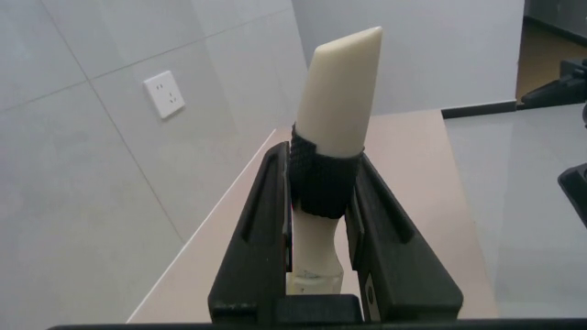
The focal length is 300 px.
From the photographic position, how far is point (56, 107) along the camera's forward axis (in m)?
0.46

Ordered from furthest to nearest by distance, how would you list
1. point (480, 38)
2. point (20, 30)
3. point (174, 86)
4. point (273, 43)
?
point (480, 38), point (273, 43), point (174, 86), point (20, 30)

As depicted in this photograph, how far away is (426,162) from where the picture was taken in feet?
2.60

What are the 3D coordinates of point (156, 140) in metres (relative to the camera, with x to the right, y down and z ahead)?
(-0.294, -0.060, 0.637)

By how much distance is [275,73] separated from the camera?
124.0cm

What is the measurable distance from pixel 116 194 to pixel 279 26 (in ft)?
3.45

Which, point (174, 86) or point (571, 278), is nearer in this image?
point (174, 86)

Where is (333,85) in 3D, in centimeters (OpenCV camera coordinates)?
(1.0, -2.1, 7.6)

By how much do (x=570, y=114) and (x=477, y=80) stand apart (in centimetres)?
92.5

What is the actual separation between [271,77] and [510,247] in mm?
1450

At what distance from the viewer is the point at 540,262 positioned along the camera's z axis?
1.41m

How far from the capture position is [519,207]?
5.673 feet

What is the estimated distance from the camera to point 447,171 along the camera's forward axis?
736 mm

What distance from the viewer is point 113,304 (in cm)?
52.5

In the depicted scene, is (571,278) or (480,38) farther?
(480,38)

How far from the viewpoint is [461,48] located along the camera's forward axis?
2.35m

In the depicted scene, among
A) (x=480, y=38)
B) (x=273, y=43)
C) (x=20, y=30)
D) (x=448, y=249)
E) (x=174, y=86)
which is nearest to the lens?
(x=20, y=30)

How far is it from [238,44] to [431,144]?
2.221 feet

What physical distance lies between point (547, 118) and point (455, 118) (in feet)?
2.38

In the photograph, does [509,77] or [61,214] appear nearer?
[61,214]

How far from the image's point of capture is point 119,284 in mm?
540

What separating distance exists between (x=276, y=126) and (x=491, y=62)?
2.17m

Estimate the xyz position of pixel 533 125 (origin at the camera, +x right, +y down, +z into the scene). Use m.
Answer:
(2.047, -0.371, 2.532)
